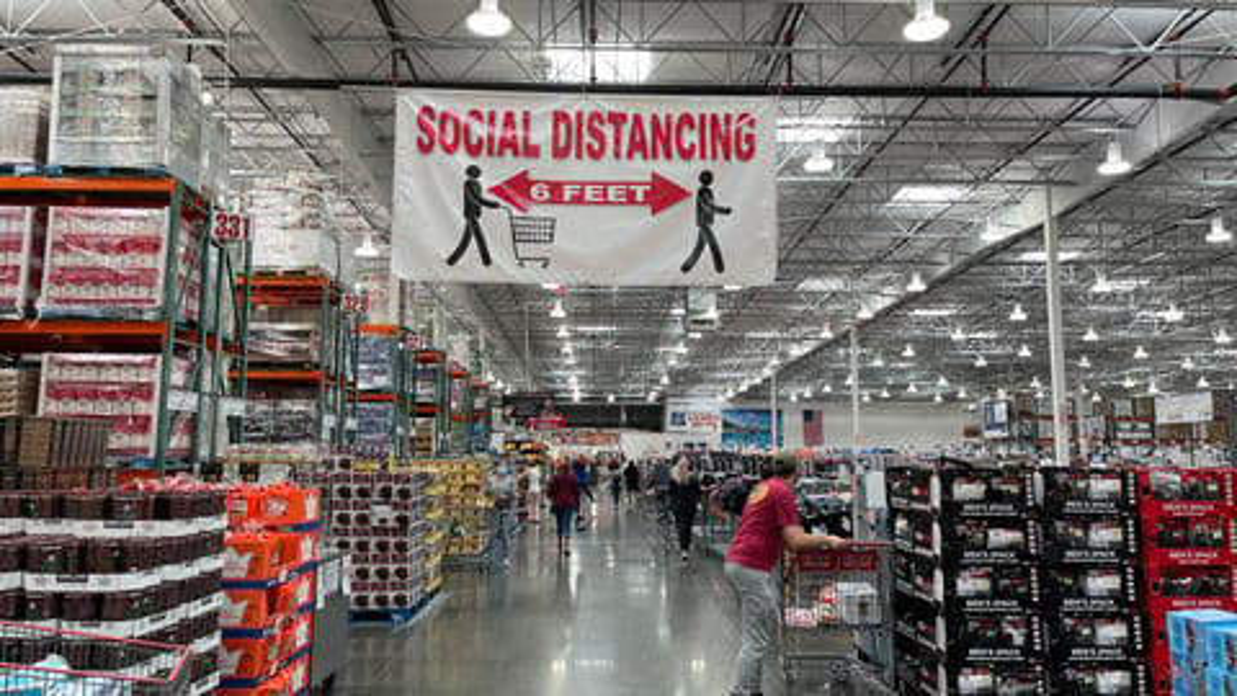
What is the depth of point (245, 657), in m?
4.961
